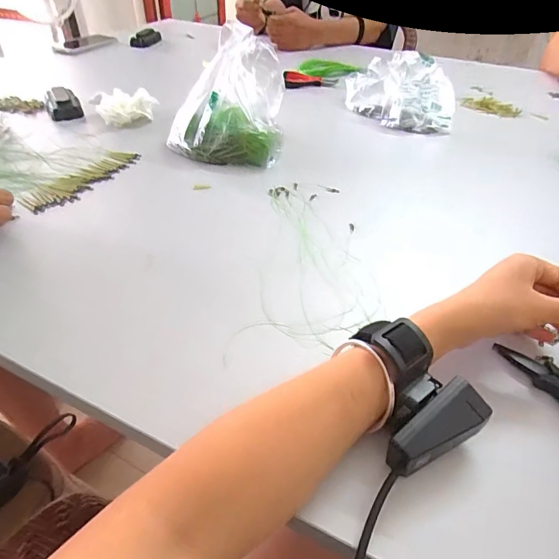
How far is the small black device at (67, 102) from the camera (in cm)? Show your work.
Edge pixels: (45, 105), (81, 106)
Actual size ~ 6.3 cm
Apparent size = sqrt((81 - 45)**2 + (106 - 105)**2) = 36 px
Focal length ~ 410 px
Distance = focal length * actual size / apparent size = 410 * 6.3 / 36 = 71.8 cm
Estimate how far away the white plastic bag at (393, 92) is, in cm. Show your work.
Edge pixels: (346, 93), (454, 93)
Actual size ~ 19.1 cm
Apparent size = 454 - 346 = 108 px
Distance = focal length * actual size / apparent size = 410 * 19.1 / 108 = 72.5 cm
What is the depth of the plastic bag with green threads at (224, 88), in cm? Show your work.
Edge pixels: (234, 21), (233, 165)
Actual size ~ 20.9 cm
Apparent size = sqrt((234 - 233)**2 + (165 - 21)**2) = 144 px
Distance = focal length * actual size / apparent size = 410 * 20.9 / 144 = 59.5 cm
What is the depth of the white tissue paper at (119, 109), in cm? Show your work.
Edge pixels: (96, 112), (156, 99)
Actual size ~ 10.5 cm
Apparent size = sqrt((156 - 96)**2 + (112 - 99)**2) = 61 px
Distance = focal length * actual size / apparent size = 410 * 10.5 / 61 = 70.6 cm
